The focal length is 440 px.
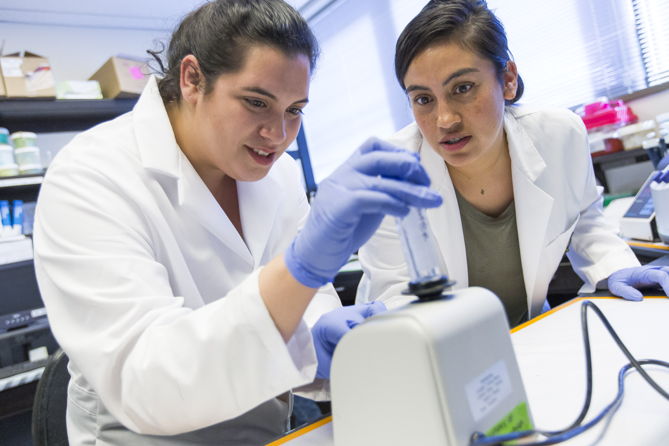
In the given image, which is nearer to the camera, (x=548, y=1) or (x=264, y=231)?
(x=264, y=231)

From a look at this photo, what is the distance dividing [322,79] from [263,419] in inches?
141

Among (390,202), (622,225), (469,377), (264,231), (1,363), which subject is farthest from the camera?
(1,363)

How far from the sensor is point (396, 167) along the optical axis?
1.88 feet

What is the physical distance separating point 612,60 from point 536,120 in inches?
55.0

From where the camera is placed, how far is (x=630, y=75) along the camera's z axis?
87.4 inches

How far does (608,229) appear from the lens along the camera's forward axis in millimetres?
1282

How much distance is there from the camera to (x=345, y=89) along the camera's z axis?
12.6ft

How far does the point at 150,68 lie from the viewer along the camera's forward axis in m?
1.21

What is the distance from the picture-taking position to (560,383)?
2.11ft

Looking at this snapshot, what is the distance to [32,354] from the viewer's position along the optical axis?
7.24 feet

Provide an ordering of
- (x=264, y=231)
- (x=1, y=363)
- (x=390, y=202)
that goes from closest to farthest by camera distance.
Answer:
(x=390, y=202) → (x=264, y=231) → (x=1, y=363)

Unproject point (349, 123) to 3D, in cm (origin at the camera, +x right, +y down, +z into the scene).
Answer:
(13, -86, 383)

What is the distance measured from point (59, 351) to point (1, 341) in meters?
1.67

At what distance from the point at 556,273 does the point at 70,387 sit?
1.62 m

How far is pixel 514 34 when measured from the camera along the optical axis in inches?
106

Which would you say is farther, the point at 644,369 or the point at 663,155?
the point at 663,155

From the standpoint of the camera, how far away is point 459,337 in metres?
0.45

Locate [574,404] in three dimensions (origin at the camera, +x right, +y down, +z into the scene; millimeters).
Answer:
(313, 237, 576)

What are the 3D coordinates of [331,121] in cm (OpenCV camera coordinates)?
(-3, -93, 402)

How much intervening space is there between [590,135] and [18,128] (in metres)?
3.21

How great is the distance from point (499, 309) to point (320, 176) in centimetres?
378

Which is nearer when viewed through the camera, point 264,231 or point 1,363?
point 264,231
